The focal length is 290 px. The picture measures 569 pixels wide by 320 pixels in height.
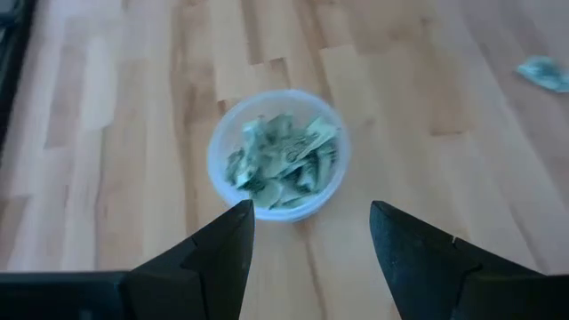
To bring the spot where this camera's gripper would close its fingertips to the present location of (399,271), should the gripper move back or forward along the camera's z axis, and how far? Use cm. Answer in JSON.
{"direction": "back", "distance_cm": 2.6}

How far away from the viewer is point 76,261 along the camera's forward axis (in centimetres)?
28.8

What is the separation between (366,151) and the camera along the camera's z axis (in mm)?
296

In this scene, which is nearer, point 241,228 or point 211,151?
point 241,228

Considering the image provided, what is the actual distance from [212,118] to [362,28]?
8.51 inches

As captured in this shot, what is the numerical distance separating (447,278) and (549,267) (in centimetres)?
26.5

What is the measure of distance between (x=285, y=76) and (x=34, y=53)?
36.4 centimetres

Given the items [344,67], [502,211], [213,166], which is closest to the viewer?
[213,166]

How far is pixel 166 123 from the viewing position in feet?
1.10

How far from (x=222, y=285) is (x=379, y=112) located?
0.919 feet

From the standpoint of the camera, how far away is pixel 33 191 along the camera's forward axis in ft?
1.06

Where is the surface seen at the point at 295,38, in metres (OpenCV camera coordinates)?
(0.011, -0.157, 0.362)

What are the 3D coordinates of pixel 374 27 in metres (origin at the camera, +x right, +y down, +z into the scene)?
(0.109, -0.169, 0.355)

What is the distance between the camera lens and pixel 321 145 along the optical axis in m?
0.22

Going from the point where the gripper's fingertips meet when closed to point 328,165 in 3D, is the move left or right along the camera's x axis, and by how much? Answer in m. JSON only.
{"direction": "right", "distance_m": 0.021}

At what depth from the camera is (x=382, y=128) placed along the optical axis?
0.998 feet

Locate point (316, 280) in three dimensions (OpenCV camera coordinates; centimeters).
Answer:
(2.6, 10.5, 25.7)

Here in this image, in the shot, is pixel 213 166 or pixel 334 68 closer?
pixel 213 166

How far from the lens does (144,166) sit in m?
0.32

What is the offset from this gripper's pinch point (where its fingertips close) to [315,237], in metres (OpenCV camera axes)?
(0.016, 0.051, 0.161)

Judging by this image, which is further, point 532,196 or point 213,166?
point 532,196

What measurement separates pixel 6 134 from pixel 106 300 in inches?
18.13

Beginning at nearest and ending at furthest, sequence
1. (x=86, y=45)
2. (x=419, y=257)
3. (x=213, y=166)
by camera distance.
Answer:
(x=419, y=257) < (x=213, y=166) < (x=86, y=45)

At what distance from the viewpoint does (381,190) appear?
0.28 metres

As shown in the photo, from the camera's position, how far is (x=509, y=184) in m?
0.27

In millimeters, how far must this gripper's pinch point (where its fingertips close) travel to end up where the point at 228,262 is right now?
44

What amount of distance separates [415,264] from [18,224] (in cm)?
40.3
